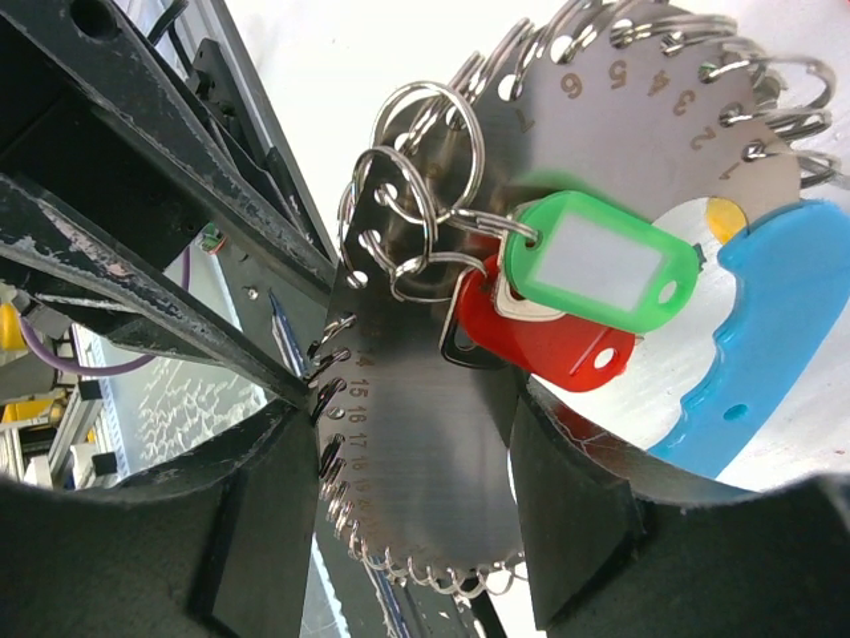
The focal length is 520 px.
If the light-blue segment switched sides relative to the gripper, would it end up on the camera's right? no
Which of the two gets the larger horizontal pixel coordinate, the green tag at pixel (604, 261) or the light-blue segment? the light-blue segment
